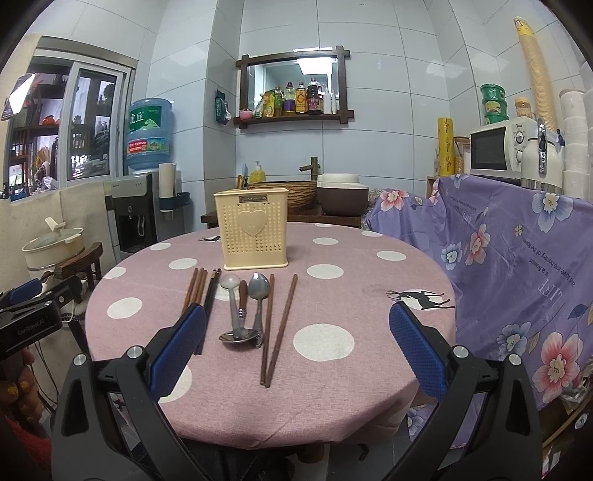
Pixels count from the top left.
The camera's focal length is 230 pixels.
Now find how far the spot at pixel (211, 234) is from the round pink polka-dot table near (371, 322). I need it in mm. Roughly 606 millimetres in a straight line.
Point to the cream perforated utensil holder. (254, 229)
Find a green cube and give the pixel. There isn't a green cube in this view.
